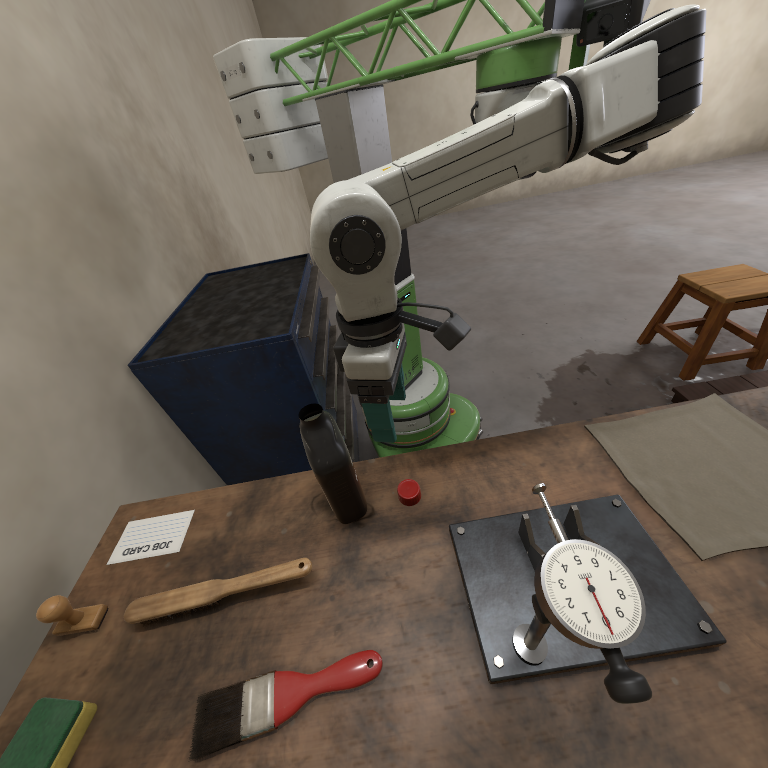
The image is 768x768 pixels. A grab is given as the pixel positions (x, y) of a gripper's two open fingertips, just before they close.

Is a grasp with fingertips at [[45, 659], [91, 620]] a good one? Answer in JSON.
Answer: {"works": false, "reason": "misses"}

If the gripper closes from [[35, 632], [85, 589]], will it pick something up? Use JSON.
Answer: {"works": true}

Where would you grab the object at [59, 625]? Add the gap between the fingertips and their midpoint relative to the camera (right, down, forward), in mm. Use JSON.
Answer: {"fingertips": [[49, 634], [73, 592]], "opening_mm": 50, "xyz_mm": [-452, 322, 458]}

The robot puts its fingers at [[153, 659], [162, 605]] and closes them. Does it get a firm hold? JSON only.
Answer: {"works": false, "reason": "finger_hits_object"}

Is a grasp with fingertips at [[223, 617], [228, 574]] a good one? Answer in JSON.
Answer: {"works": true}

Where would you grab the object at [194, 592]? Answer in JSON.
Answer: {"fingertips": [[224, 614], [230, 576]]}

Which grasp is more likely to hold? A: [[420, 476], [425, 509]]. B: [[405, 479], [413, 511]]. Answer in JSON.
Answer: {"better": "B", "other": "slips"}

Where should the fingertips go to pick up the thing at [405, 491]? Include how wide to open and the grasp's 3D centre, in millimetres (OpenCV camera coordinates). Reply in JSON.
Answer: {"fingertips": [[393, 498], [426, 491]], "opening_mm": 59, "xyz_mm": [44, 189, 557]}

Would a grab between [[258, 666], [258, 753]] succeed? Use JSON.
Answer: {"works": true}

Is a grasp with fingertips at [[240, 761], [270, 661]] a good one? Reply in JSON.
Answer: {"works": true}

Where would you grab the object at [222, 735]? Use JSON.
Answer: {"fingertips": [[291, 658], [293, 734]]}

